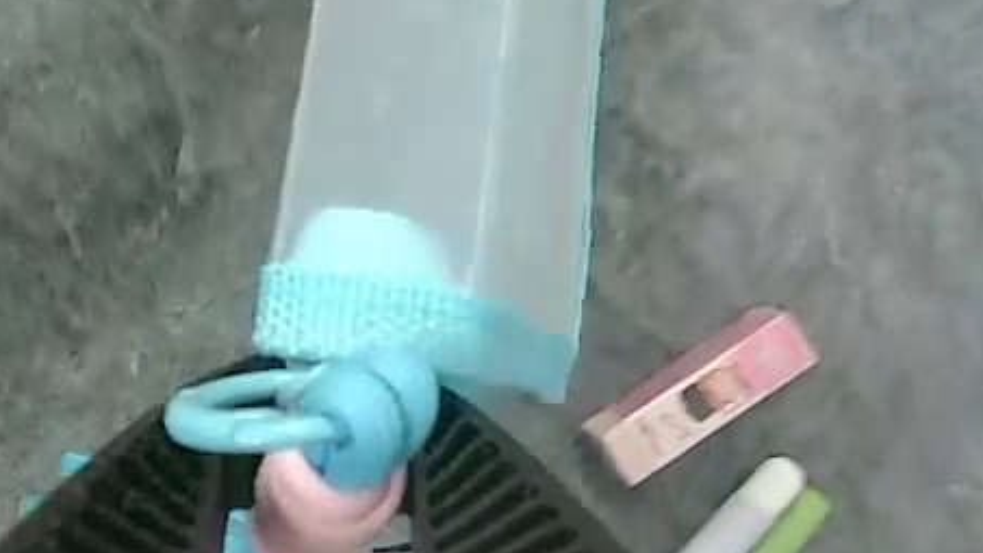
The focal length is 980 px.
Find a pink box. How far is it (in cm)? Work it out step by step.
Location: (743, 365)
Opposite edges: (608, 454), (799, 325)
Size in the image = sqrt((799 - 608)**2 + (454 - 325)**2) = 230 px
True size ~ 6.0 cm
Depth = focal length * true size / size in the image = 980 * 6.0 / 230 = 25.6 cm
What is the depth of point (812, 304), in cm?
26.9
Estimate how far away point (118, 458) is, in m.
0.11
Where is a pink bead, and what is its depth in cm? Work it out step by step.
Location: (313, 532)
Opposite edges: (252, 512), (376, 535)
Size in the image = sqrt((376 - 252)**2 + (535 - 512)**2) = 126 px
True size ~ 1.5 cm
Depth = focal length * true size / size in the image = 980 * 1.5 / 126 = 11.7 cm
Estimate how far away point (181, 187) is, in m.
0.24
